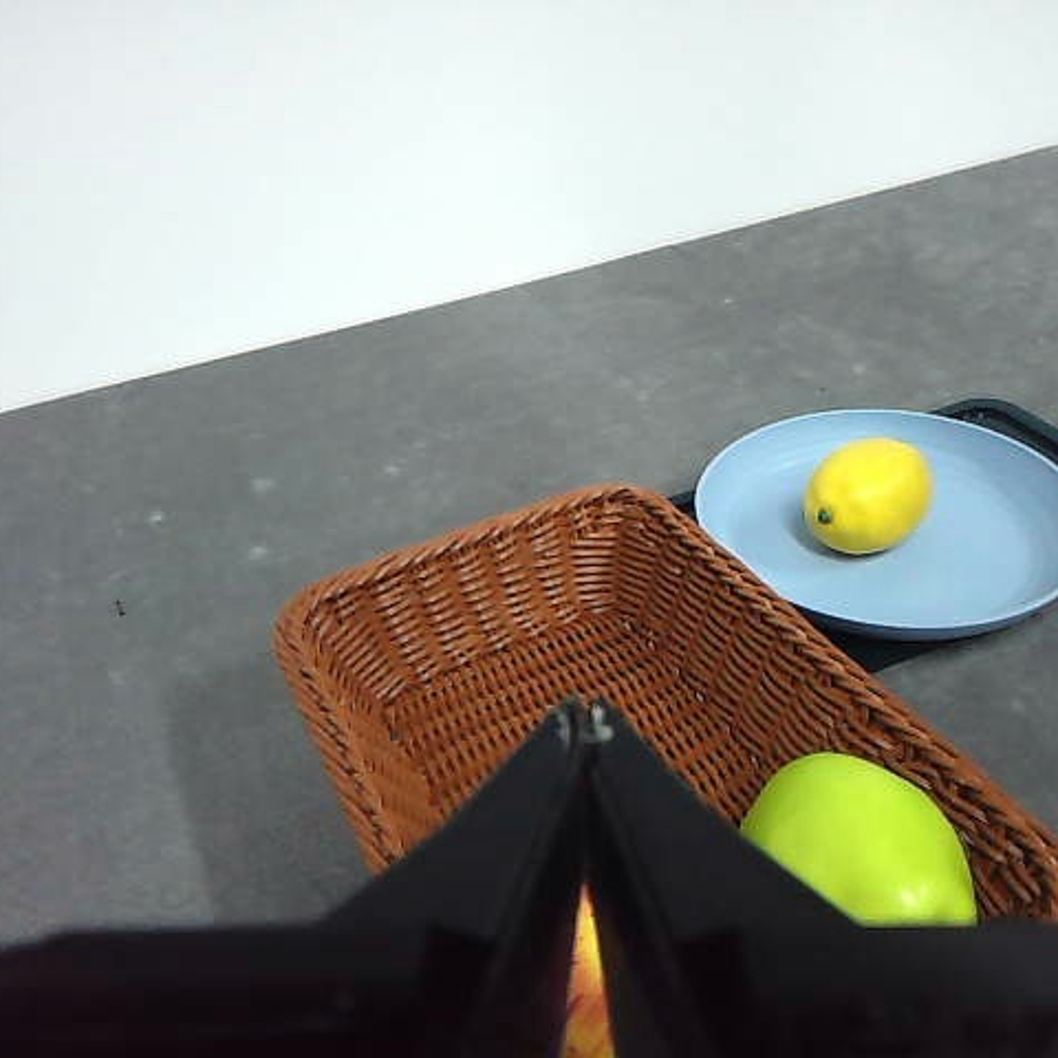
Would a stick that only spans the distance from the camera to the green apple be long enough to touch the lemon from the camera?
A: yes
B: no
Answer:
B: no
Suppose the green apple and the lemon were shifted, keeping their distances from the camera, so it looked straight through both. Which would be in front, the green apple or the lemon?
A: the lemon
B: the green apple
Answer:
B: the green apple
